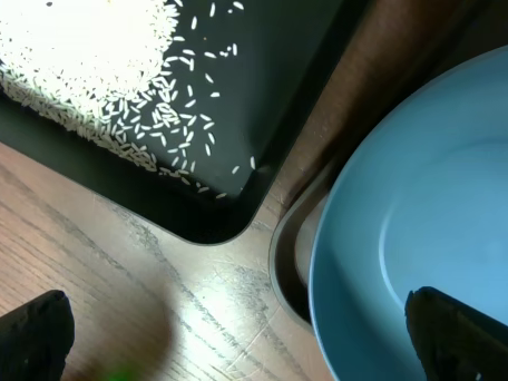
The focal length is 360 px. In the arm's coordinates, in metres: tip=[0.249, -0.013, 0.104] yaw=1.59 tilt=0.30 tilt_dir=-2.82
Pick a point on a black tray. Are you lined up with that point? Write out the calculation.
Black tray: pixel (292, 29)
Going straight down, the gripper lands at: (250, 222)
Gap right in the image ≈ 0.019 m
Gap up in the image ≈ 0.095 m
Image right, in the arm's axes = (cos(yaw), sin(yaw)) = (cos(1.59), sin(1.59)) = (-0.019, 1.000)
Image up, in the arm's axes = (-sin(yaw), cos(yaw)) = (-1.000, -0.019)
Move = gap right × image right + gap up × image up = 0.019 × (-0.019, 1.000) + 0.095 × (-1.000, -0.019) = (-0.095, 0.017) m
New position = tip + move = (0.249, -0.013) + (-0.095, 0.017) = (0.154, 0.004) m
Length of the move = √((-0.095)² + 0.017²) = 0.097 m
Lined up (within 0.02 m)? 0.097 ≥ 0.02, so no
